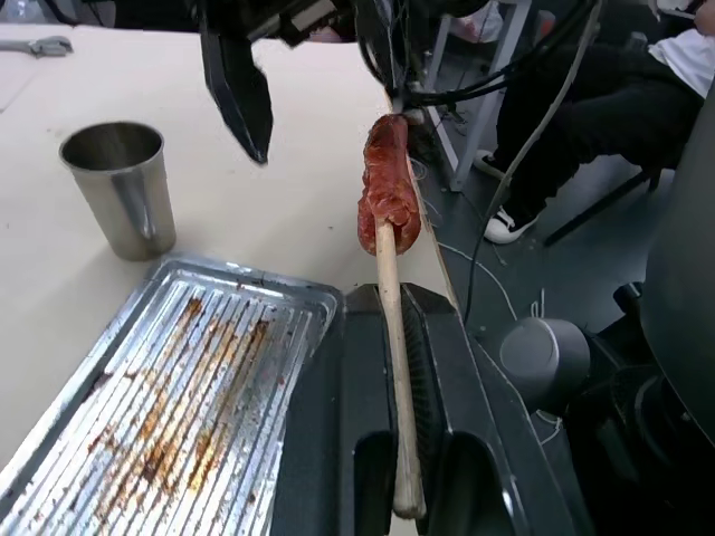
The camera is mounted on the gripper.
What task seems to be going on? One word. Cooking
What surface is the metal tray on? It is on a pale cream tabletop.
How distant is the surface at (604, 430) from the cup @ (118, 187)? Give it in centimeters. 44.9
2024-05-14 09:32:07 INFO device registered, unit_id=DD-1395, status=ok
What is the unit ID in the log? DD-1395
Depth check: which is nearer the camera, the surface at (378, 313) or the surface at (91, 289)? surface at (378, 313)
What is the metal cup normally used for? It is normally used for holding drinks.
